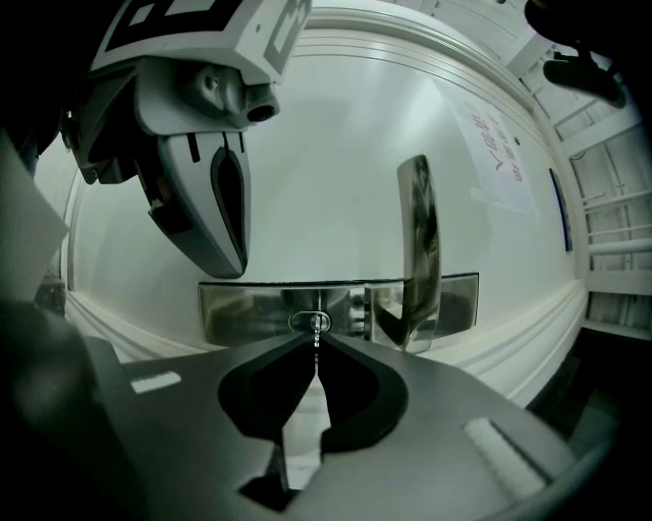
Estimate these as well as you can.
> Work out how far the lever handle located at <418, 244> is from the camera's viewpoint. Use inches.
~3.4 inches
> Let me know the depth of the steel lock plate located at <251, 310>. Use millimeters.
~135 millimeters
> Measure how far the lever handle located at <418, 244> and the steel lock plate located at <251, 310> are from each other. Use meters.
~0.149 meters
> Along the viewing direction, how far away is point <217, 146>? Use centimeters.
~6.2 centimeters
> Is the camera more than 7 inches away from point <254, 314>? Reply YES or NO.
NO
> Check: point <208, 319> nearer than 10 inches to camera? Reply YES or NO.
YES
